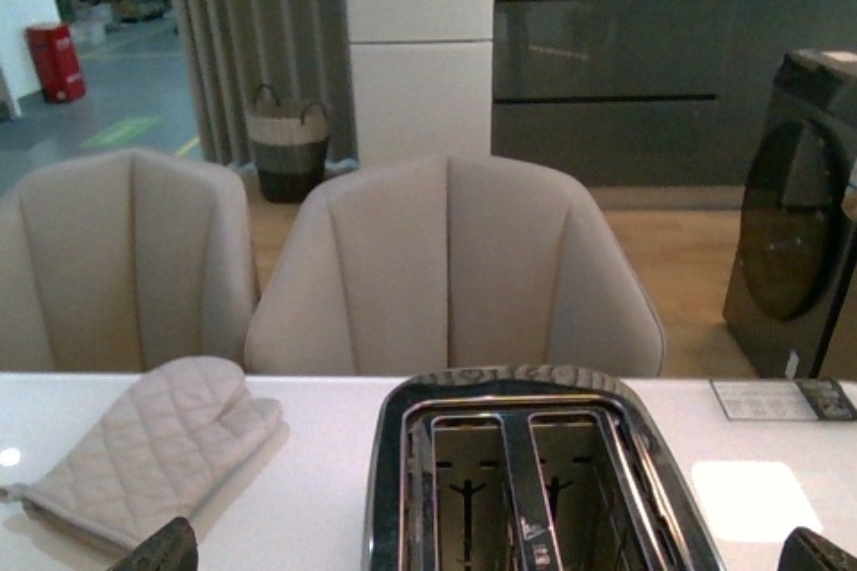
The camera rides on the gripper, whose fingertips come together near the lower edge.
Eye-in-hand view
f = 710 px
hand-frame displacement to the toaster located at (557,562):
right: 5 cm / down: 14 cm / forward: 15 cm
